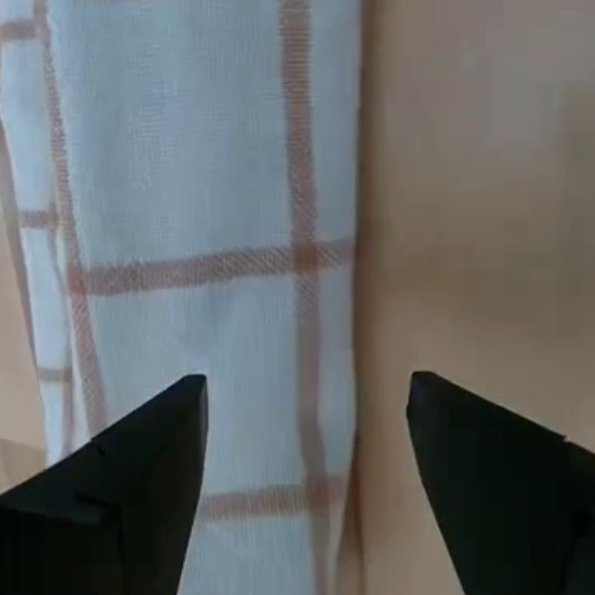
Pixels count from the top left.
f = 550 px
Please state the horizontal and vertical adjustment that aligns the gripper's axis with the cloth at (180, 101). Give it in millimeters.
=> Go 33mm left and 58mm up.
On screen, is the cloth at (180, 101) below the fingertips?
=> No.
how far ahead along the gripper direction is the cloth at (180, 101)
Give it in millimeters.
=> Estimated 57mm.
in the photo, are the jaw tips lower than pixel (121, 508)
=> No.
